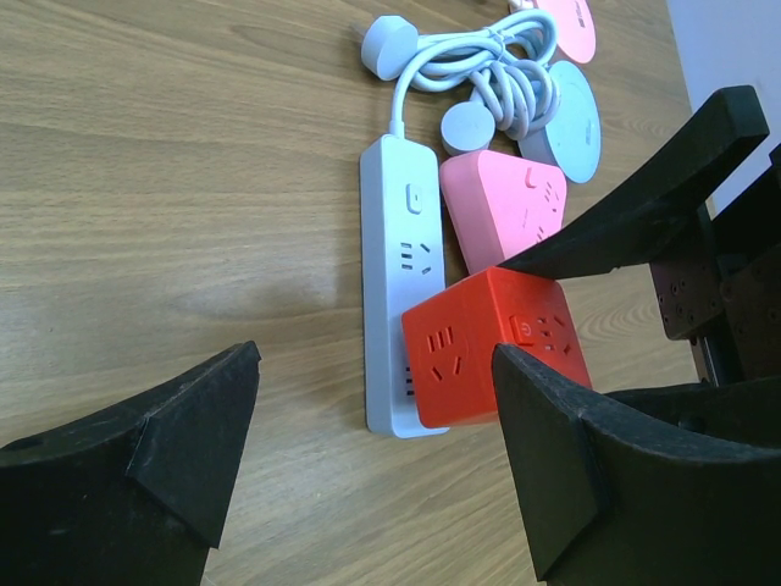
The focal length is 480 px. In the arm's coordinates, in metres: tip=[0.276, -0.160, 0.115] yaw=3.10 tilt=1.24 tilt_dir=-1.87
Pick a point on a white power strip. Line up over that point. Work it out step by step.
White power strip: at (399, 171)
Spot straight below the gripper: (250, 379)
Error right in the image: about 0.068 m
Error up in the image: about 0.122 m
Image right, in the arm's axes = (cos(yaw), sin(yaw)) = (cos(3.10), sin(3.10)) = (-0.999, 0.042)
Image up, in the arm's axes = (-sin(yaw), cos(yaw)) = (-0.042, -0.999)
Move = error right * image right + error up * image up = 0.068 * (-0.999, 0.042) + 0.122 * (-0.042, -0.999) = (-0.073, -0.119) m
New position = tip + move = (0.276, -0.160) + (-0.073, -0.119) = (0.203, -0.279) m
Distance to move = sqrt((-0.073)^2 + (-0.119)^2) = 0.140 m
Lined up to begin with (within 0.02 m)? 0.140 >= 0.02, so no
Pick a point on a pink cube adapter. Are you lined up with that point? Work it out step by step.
Pink cube adapter: at (505, 200)
Spot straight below the gripper: (250, 379)
Error right in the image: about 0.141 m
Error up in the image: about 0.118 m
Image right, in the arm's axes = (cos(yaw), sin(yaw)) = (cos(3.10), sin(3.10)) = (-0.999, 0.042)
Image up, in the arm's axes = (-sin(yaw), cos(yaw)) = (-0.042, -0.999)
Move = error right * image right + error up * image up = 0.141 * (-0.999, 0.042) + 0.118 * (-0.042, -0.999) = (-0.146, -0.112) m
New position = tip + move = (0.276, -0.160) + (-0.146, -0.112) = (0.130, -0.272) m
Distance to move = sqrt((-0.146)^2 + (-0.112)^2) = 0.184 m
Lined up (within 0.02 m)? 0.184 >= 0.02, so no
